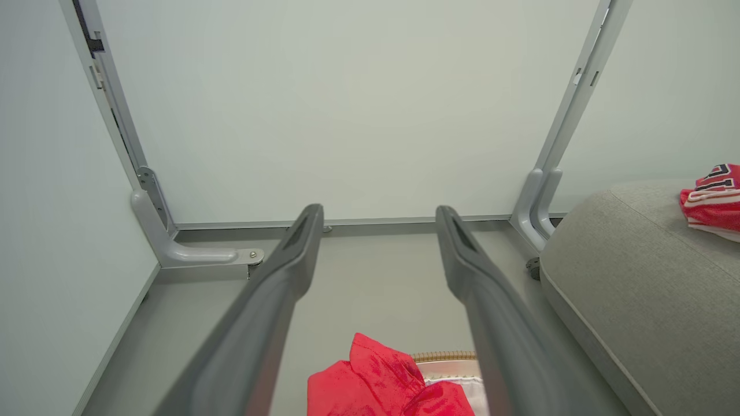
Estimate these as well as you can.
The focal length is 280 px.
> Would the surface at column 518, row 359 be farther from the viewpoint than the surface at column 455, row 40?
no
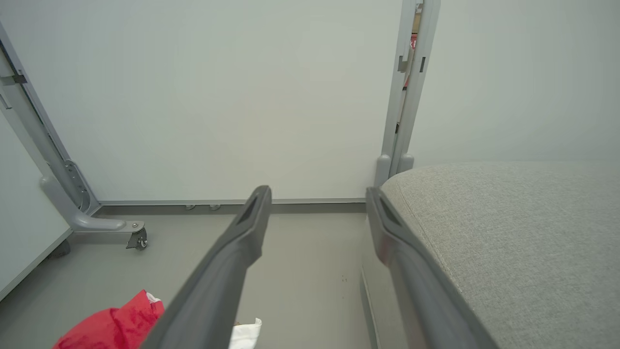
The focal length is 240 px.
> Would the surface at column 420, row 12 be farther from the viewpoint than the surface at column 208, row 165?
no
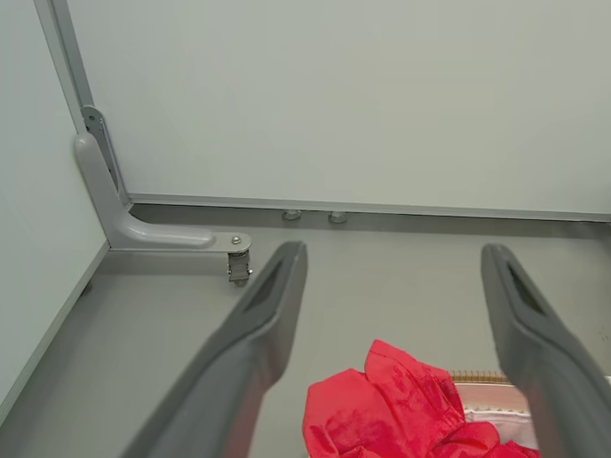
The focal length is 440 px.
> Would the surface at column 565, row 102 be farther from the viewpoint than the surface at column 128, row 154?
no
